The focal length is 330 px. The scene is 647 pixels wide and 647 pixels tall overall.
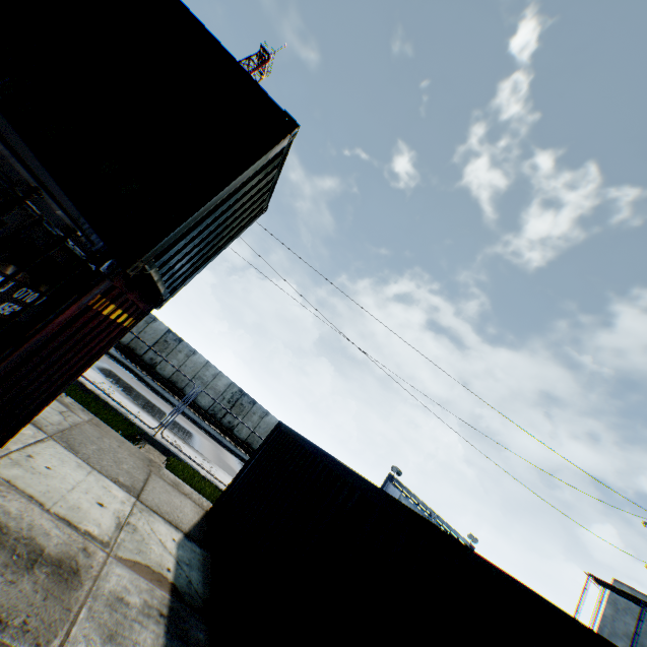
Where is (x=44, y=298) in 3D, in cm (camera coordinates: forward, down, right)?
(287, -23, -246)

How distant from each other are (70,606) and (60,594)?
0.18 m

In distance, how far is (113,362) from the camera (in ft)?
63.2

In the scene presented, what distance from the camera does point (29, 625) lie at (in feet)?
10.0

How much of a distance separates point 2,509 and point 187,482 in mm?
6371

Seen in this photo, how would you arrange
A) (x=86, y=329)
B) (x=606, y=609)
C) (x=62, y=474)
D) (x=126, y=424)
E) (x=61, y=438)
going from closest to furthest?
(x=86, y=329)
(x=62, y=474)
(x=61, y=438)
(x=126, y=424)
(x=606, y=609)

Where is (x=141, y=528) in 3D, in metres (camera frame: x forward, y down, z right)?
(5.80, 3.65, -3.24)

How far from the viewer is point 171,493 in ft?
26.6

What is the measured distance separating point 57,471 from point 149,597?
103 inches

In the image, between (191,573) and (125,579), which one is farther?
(191,573)

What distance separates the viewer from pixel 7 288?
245 cm

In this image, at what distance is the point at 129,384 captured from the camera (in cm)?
1707

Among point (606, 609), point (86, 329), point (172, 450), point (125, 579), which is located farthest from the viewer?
point (606, 609)

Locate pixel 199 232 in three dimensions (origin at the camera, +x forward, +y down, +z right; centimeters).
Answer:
(466, -132, -177)

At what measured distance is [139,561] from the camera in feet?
16.4

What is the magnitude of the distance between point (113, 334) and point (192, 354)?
2048 cm

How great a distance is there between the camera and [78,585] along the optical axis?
3817 millimetres

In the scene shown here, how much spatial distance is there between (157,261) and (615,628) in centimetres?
3620

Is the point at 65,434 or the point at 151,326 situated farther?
the point at 151,326

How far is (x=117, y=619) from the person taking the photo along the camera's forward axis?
380 centimetres

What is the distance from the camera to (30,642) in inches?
115

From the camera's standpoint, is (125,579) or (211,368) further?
(211,368)

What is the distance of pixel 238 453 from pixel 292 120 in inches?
861
